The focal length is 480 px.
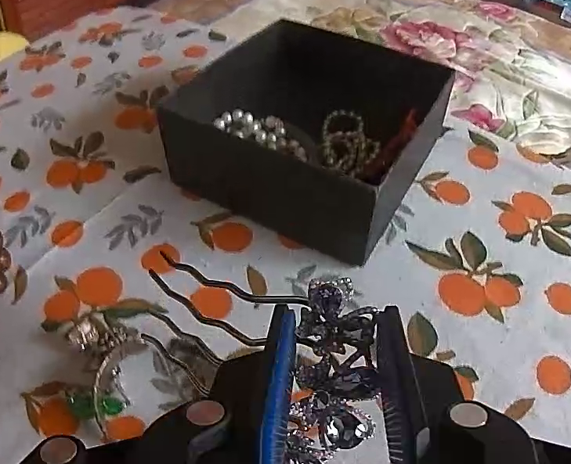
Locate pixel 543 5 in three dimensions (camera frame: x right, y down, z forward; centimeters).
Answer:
(94.5, -84.0, 145.8)

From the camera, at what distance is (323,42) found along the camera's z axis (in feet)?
0.990

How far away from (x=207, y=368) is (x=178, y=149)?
0.117 metres

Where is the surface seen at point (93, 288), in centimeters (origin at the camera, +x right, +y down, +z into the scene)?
(-9.9, 3.0, 23.4)

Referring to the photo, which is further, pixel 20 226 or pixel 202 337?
pixel 20 226

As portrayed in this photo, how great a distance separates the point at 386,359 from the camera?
0.328 ft

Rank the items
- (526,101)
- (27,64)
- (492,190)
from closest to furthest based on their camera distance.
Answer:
1. (492,190)
2. (27,64)
3. (526,101)

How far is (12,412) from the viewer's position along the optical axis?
187 mm

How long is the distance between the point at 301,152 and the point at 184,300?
0.117 m

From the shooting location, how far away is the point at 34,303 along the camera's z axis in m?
0.226

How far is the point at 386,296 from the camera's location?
0.232 metres

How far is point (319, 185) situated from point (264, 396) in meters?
0.139

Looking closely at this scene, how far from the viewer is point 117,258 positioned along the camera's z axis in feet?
0.810

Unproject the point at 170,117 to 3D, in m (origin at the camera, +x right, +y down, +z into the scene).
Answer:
(-0.060, -0.058, 0.241)

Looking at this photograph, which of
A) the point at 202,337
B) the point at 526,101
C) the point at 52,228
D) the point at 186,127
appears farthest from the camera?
the point at 526,101

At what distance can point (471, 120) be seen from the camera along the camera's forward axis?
803 millimetres

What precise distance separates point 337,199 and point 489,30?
3.720 feet

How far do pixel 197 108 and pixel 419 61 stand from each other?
0.137 meters

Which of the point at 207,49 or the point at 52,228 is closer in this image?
the point at 52,228

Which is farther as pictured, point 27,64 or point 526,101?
point 526,101

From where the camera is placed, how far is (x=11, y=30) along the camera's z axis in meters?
0.819

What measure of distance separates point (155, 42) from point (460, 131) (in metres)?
0.278

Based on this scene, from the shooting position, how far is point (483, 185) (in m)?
0.285
